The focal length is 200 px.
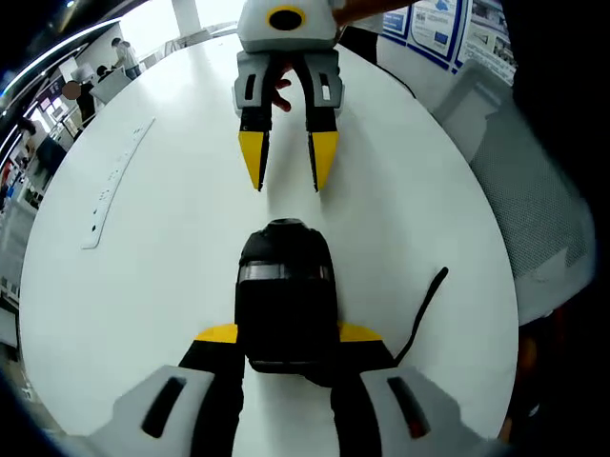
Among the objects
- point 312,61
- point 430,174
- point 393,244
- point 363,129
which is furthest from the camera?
point 363,129

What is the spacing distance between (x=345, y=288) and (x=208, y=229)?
0.445 ft

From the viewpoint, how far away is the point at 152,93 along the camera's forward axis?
400 millimetres

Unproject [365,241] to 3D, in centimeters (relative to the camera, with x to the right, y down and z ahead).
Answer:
(6.2, 0.7, 17.3)

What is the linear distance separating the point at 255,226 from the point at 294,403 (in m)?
0.157

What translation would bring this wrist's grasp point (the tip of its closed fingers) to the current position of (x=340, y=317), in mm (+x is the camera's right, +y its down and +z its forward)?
(31, 7, 30)

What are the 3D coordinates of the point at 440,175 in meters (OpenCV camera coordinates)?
(0.195, -0.079, 0.212)

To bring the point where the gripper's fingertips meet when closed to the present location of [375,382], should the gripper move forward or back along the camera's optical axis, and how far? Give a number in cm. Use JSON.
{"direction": "back", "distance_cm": 6.5}

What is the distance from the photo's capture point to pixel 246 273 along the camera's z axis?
7.7 cm

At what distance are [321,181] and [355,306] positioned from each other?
0.340ft

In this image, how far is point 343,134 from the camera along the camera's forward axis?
239mm

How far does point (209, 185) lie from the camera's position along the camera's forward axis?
204mm

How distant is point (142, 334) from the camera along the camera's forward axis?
133mm

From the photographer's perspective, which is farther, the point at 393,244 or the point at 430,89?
the point at 430,89

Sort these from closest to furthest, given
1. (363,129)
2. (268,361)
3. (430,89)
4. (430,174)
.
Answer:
(268,361) < (430,174) < (363,129) < (430,89)

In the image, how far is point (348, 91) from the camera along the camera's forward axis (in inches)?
11.99

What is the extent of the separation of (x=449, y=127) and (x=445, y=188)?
22.3cm

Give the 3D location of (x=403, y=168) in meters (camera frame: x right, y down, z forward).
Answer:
(0.133, -0.082, 0.214)

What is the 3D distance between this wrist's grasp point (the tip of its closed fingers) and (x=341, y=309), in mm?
46

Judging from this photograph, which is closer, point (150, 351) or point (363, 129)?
point (150, 351)

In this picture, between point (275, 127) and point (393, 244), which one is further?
point (275, 127)

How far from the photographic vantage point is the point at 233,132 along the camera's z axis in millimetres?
246

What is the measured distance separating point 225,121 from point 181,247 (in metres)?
0.207

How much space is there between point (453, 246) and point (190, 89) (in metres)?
0.608

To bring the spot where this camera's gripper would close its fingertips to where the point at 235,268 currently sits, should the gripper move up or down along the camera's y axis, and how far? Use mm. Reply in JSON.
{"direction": "up", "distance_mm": 30}

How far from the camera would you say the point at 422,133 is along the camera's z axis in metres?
0.253

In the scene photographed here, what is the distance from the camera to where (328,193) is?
0.196m
